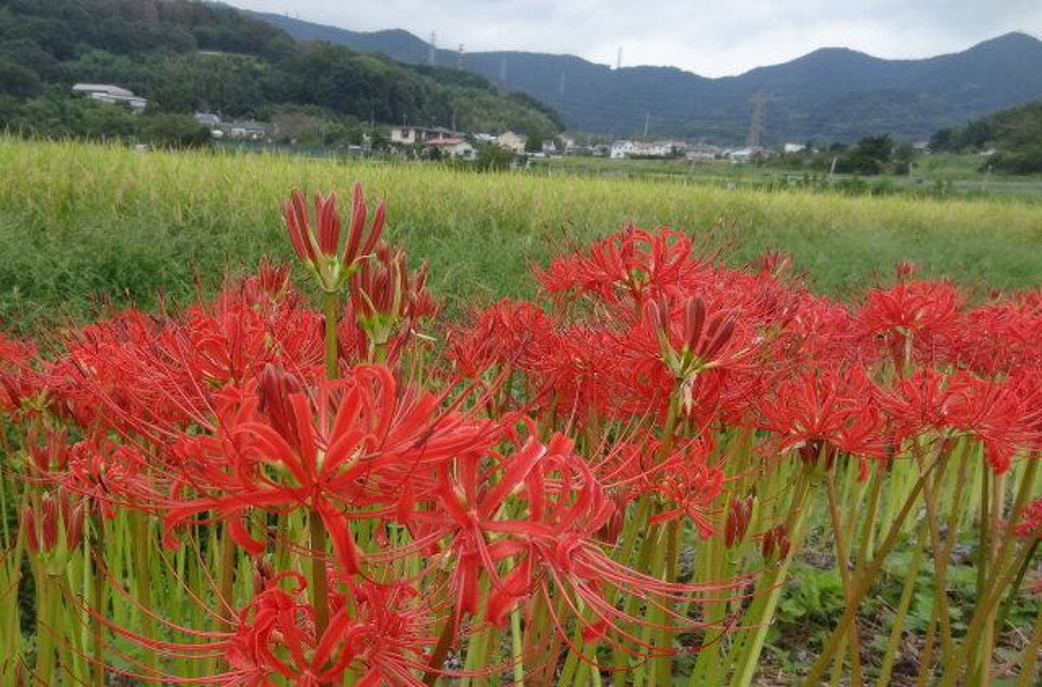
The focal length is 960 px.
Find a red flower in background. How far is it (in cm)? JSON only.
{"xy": [826, 415], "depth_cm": 107.2}
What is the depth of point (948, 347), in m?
1.20
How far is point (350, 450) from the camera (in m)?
0.93
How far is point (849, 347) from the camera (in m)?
1.21
